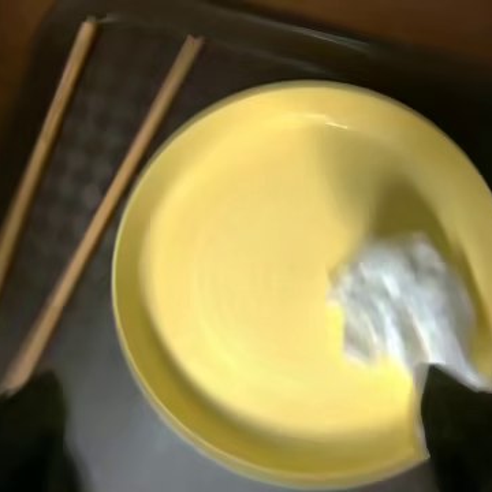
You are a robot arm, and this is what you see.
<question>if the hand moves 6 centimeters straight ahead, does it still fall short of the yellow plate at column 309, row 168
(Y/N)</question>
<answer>Y</answer>
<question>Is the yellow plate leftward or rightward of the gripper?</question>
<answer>Right</answer>
